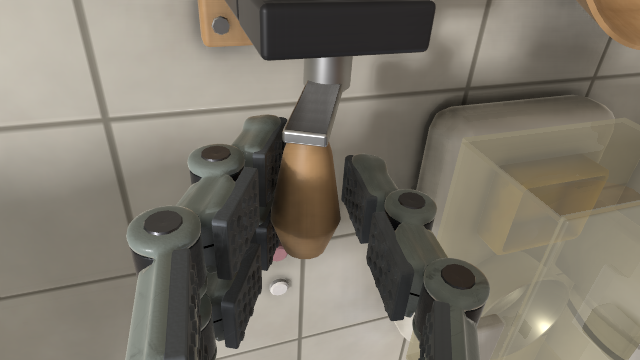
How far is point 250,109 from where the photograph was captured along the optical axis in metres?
0.22

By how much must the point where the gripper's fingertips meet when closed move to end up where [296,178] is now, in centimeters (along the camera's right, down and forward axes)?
(-0.5, -0.3, -2.7)

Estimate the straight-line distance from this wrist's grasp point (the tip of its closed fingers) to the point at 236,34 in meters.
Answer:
0.09

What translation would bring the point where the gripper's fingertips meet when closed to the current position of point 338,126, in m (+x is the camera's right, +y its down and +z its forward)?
(0.012, -0.033, 0.101)

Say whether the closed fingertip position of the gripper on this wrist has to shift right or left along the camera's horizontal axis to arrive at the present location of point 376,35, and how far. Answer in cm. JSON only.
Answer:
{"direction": "right", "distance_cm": 1.8}

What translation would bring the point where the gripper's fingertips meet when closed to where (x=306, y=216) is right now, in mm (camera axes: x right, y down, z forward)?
(-2, 8, -23)

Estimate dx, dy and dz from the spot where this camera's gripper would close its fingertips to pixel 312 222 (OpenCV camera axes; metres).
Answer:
(-0.001, 0.009, -0.023)

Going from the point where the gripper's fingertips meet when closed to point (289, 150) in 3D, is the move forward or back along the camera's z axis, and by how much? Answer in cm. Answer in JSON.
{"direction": "back", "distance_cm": 2.8}

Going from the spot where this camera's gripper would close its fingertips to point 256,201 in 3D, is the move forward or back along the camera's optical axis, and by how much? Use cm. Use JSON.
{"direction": "back", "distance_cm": 3.3}

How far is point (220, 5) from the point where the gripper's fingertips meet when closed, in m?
0.09

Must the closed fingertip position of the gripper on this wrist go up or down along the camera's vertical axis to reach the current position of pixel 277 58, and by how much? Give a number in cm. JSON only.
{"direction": "up", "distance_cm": 3.6}

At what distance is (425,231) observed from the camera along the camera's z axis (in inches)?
4.63

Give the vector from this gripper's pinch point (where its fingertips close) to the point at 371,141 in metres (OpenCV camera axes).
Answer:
(0.032, -0.026, 0.115)

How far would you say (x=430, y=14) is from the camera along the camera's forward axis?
12.6 centimetres

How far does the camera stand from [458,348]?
8.5 centimetres

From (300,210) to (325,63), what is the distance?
48mm

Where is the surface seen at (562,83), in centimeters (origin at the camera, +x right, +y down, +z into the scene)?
(15.9, -6.3, 28.4)

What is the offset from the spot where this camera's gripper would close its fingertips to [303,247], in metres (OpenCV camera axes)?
(-0.003, 0.018, -0.017)

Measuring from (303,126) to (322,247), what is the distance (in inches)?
1.58
